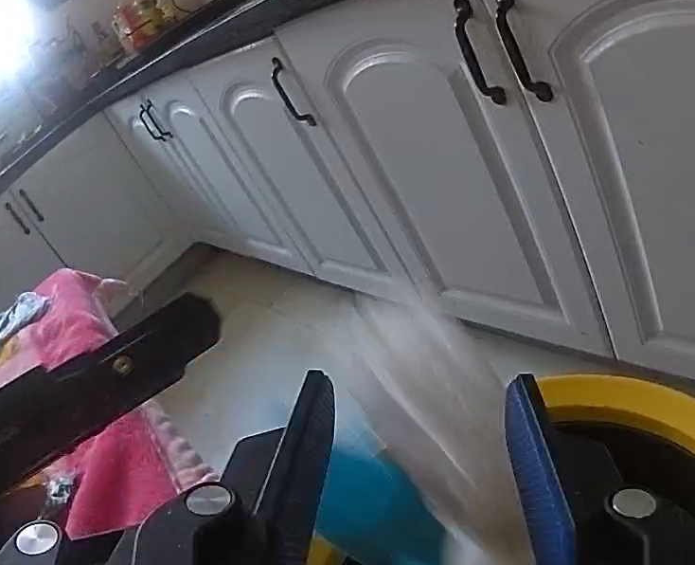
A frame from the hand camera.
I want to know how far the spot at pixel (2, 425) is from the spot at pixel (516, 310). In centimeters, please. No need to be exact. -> ~86 cm
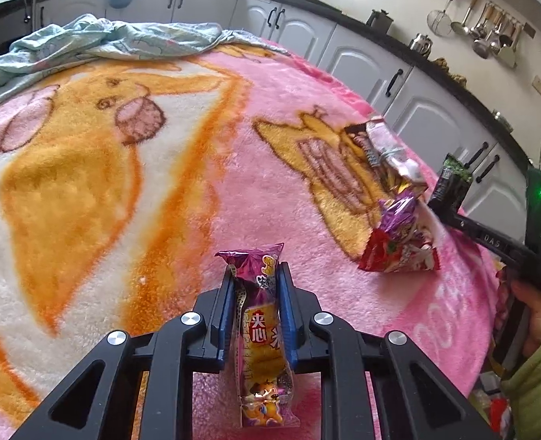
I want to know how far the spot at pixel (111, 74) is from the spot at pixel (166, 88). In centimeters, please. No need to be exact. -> ~9 cm
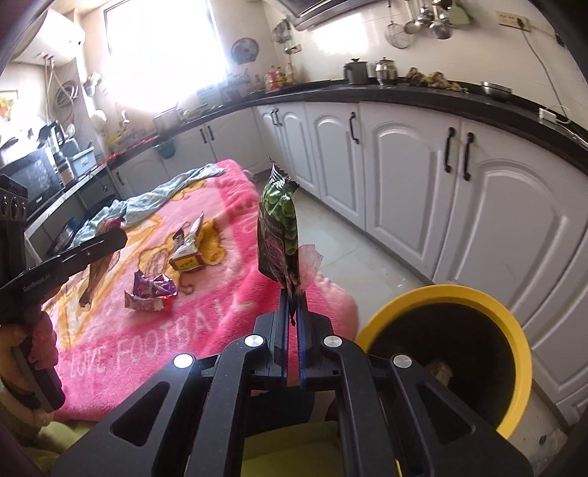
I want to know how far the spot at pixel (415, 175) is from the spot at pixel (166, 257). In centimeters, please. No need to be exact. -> ~70 cm
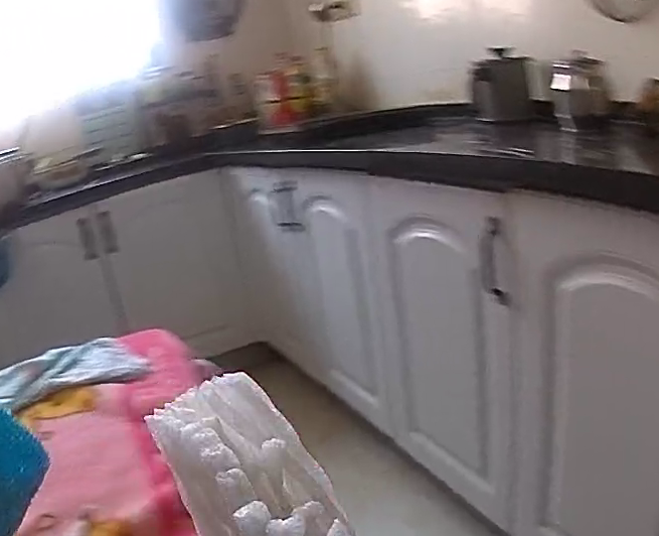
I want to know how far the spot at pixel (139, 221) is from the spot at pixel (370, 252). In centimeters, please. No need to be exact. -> ~88 cm
